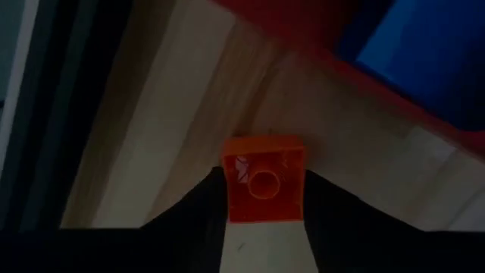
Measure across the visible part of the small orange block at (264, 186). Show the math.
Actual size ≈ 3.5 cm
Edge pixels: (263, 136), (265, 221)
Size in the image = sqrt((265 - 263)^2 + (221 - 136)^2) = 85 px
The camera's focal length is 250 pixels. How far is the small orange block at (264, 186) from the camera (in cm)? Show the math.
Depth = focal length * actual size / size in the image = 250 * 3.5 / 85 = 10.3 cm
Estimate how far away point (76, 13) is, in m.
0.086
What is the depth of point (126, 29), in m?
0.102
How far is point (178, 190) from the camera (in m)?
0.123
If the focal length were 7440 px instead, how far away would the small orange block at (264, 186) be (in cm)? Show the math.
Depth = focal length * actual size / size in the image = 7440 * 3.5 / 85 = 306.4 cm
